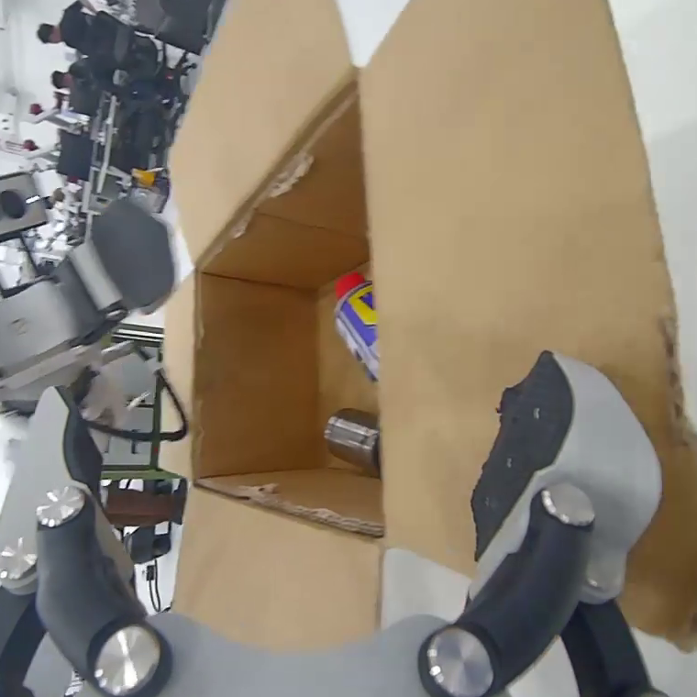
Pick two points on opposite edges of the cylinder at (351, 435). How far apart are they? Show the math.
Actual size ~ 5.0 cm
Edges: (351, 409), (351, 463)
Size in the image = 463 - 409 = 54 px
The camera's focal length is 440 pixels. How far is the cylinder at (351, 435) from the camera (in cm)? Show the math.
Depth = focal length * actual size / size in the image = 440 * 5.0 / 54 = 40.7 cm
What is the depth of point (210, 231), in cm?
41.7
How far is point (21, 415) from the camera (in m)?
0.300
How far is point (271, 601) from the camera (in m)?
0.257
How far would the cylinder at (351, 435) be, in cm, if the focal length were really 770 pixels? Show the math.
Depth = focal length * actual size / size in the image = 770 * 5.0 / 54 = 71.3 cm
